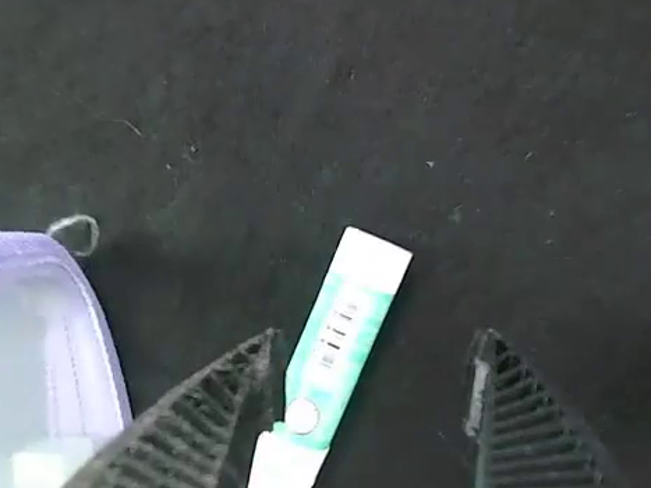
If I drew a straight line from pixel (219, 27) to the white-and-green cylindrical stick near (329, 356), how long would it be (millimeters)?
104 mm
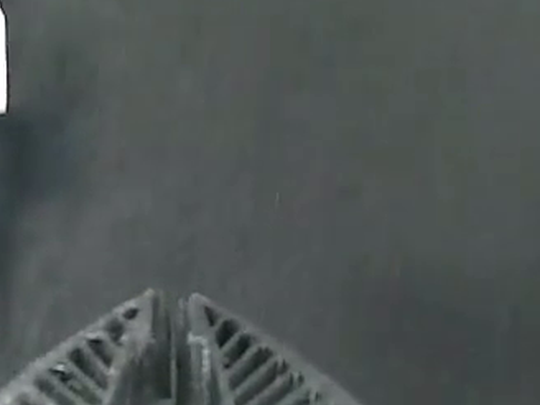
If I drew a straight line from pixel (356, 285) to pixel (501, 50), how long would it be (millimeters)?
87 mm
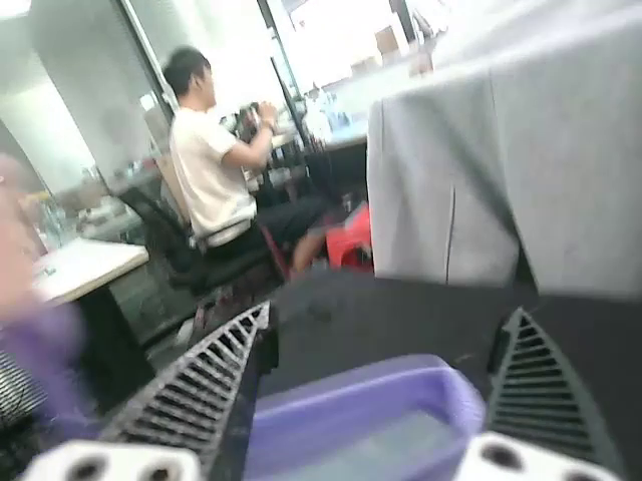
If I drew a straight line from pixel (158, 425) to pixel (312, 370), how long would it be (millimeters)?
406 mm
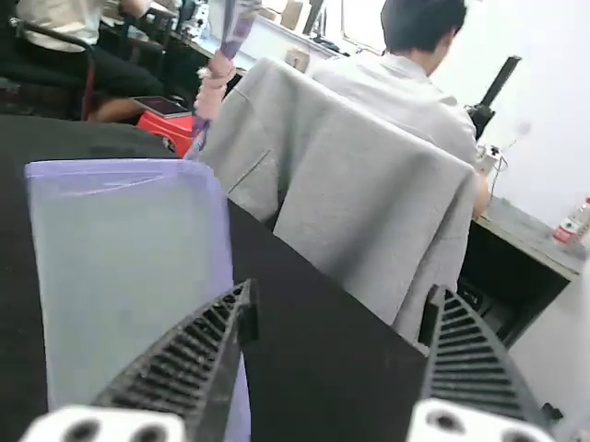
If I drew a straight line from pixel (338, 107) to pixel (382, 324), how long would it be (millimeters)?
356 mm
